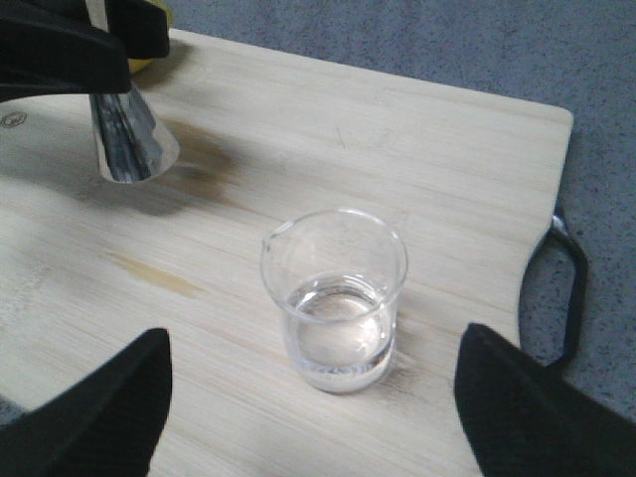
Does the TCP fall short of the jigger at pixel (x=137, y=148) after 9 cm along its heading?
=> Yes.
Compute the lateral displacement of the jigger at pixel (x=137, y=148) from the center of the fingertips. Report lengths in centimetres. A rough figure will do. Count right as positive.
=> -9
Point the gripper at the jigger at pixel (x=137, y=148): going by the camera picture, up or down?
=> up
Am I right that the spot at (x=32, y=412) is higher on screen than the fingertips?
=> No.
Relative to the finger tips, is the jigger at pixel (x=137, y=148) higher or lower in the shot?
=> Higher.
